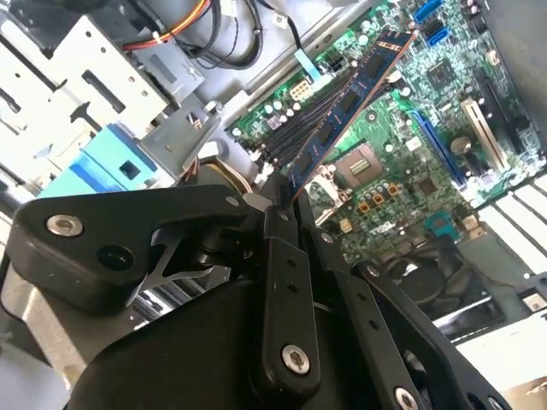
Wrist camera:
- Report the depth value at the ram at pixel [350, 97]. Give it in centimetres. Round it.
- 14 cm
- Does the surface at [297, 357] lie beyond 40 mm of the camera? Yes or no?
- yes
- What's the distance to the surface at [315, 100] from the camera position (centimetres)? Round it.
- 33 cm
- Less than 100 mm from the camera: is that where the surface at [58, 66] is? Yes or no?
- no
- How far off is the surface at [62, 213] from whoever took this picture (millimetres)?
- 71 mm
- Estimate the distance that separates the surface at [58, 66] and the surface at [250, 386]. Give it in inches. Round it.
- 8 in
